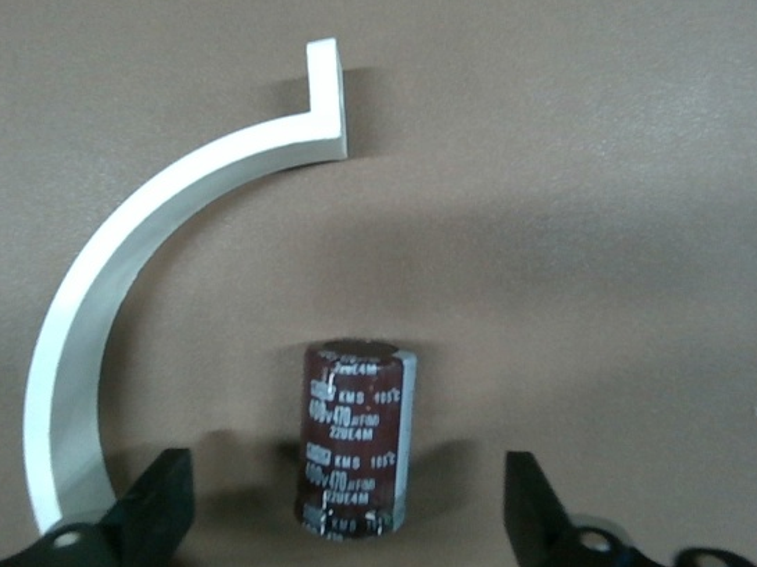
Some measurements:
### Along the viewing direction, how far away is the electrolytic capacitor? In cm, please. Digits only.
13.5

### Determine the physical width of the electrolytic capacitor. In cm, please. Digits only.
2.9

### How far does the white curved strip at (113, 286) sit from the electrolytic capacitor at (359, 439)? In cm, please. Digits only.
7.7

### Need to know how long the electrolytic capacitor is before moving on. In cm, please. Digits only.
5.1

